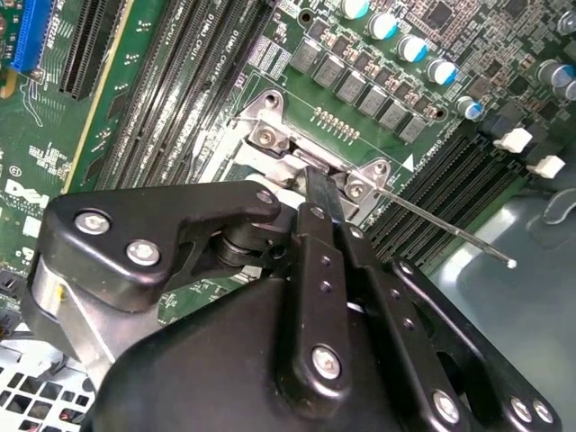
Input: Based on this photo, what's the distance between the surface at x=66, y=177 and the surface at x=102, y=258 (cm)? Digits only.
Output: 12.1
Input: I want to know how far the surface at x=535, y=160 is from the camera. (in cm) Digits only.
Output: 13.8
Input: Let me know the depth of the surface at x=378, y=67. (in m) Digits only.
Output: 0.136
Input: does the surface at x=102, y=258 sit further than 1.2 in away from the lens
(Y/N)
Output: Y
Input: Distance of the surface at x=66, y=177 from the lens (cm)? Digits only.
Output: 16.1
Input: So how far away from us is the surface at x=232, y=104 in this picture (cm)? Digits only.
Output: 14.3
